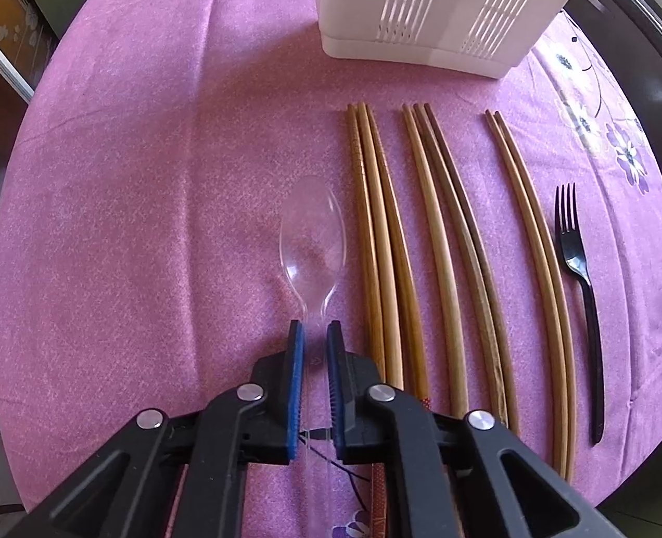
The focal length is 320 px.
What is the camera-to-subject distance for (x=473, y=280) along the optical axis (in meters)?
0.141

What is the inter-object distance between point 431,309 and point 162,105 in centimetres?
17.8

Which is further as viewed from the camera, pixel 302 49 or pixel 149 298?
pixel 302 49

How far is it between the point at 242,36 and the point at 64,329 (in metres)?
0.202

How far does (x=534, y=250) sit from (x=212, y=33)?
24.0cm

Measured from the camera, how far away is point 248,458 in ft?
0.207

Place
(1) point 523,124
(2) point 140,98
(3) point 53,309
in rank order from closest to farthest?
(3) point 53,309 → (2) point 140,98 → (1) point 523,124

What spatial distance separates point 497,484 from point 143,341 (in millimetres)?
139

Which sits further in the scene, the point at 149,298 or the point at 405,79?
the point at 405,79

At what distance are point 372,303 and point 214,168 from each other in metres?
0.097

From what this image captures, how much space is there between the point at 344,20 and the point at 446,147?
0.286ft

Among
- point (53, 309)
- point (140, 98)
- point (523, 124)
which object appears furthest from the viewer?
point (523, 124)

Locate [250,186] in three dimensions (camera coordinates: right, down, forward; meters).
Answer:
(-0.037, -0.038, 0.141)

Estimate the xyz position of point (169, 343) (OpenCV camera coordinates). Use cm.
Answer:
(-6.9, 3.3, 12.4)

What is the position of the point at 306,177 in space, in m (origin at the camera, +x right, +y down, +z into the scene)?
(-0.011, -0.043, 0.145)

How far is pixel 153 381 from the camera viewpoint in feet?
0.392

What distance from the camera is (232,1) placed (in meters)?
0.169

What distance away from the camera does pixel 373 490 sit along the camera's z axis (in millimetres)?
119

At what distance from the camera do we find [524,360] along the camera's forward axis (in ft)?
0.454

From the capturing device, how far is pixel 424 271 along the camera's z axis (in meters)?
0.142

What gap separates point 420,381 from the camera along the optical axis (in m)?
0.129

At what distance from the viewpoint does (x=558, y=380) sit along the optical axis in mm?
135

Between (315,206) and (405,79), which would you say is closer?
(315,206)
